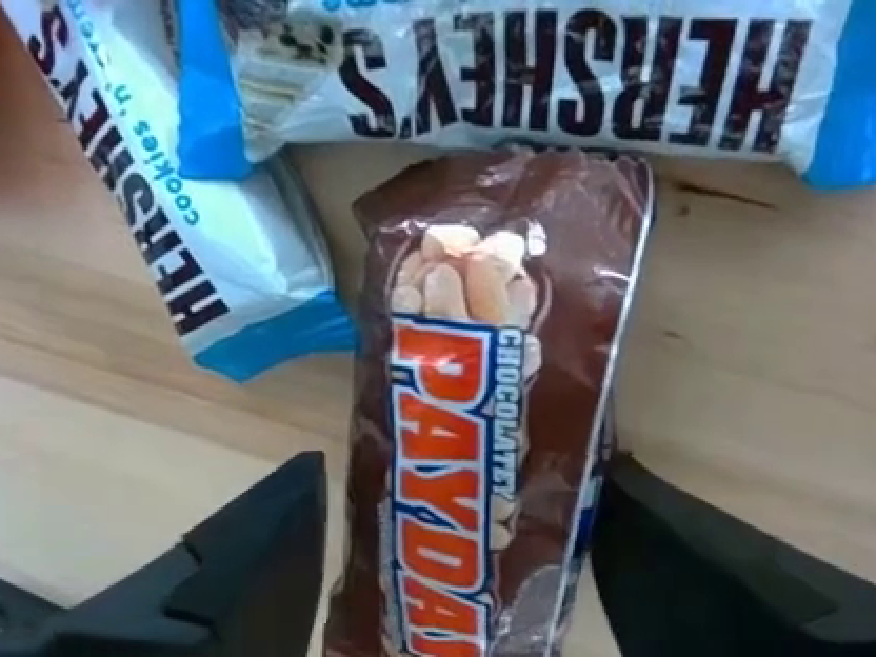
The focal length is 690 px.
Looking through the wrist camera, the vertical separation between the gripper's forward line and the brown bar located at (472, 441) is 1.7cm up.
